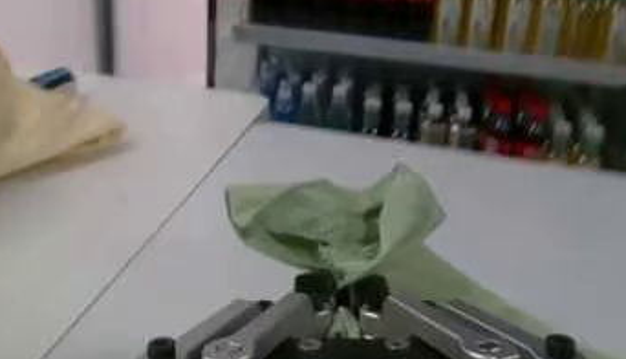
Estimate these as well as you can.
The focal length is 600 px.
- Please determine how far apart the spot at <90, 336> and the spot at <550, 41> are.
Options: 264 centimetres | 121 centimetres
- 121 centimetres
- What distance separates the spot at <90, 336> from the camera?
Options: 57 centimetres | 166 centimetres | 97 centimetres | 33 centimetres
- 33 centimetres
- Looking at this photo, what's the depth of the spot at <445, 81>?
Options: 39 centimetres | 157 centimetres | 79 centimetres
- 157 centimetres
- I'm trying to figure out how much farther back the spot at <154, 28> is than the spot at <550, 41>. Any idea?
Options: 78 centimetres | 139 centimetres
- 78 centimetres
- How long would a straight line from the spot at <154, 28> to the spot at <108, 37> be?
Options: 33 centimetres | 16 centimetres | 8 centimetres | 68 centimetres
- 16 centimetres
- Which of these is closer to the viewer: the spot at <581, 17> or the spot at <108, 37>?
Options: the spot at <108, 37> | the spot at <581, 17>
- the spot at <581, 17>
